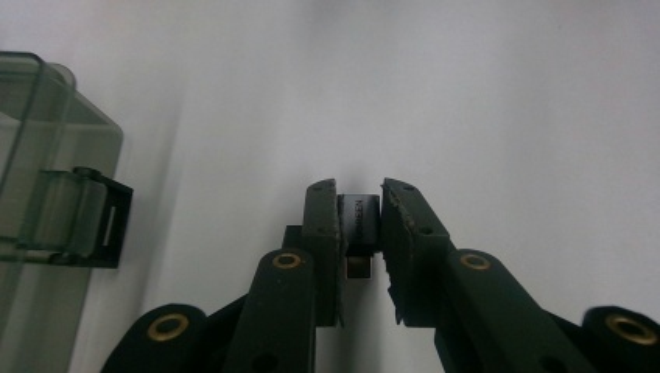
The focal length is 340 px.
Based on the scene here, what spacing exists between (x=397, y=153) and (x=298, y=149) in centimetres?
3.8

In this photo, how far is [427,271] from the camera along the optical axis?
73 millimetres

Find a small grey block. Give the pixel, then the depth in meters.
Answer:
[358,219], 0.092 meters

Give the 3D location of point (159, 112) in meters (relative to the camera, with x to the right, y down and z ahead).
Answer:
(-0.066, -0.029, 0.130)

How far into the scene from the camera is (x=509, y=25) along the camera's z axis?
0.148 meters

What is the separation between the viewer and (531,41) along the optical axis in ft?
0.481

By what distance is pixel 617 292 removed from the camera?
0.396 ft

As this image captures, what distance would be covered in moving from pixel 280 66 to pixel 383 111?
0.046 metres

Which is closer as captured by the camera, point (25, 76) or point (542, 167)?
point (25, 76)

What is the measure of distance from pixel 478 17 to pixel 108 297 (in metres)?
0.183

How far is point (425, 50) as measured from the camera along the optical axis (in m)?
0.143

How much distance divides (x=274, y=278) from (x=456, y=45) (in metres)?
0.129

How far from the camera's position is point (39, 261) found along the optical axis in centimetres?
8.4

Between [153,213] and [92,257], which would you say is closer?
[92,257]

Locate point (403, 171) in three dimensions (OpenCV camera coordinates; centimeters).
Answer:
(2.8, -0.6, 12.9)

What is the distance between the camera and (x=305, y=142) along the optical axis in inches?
5.11

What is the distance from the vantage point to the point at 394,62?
0.140 meters

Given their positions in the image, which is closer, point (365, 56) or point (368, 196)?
point (368, 196)
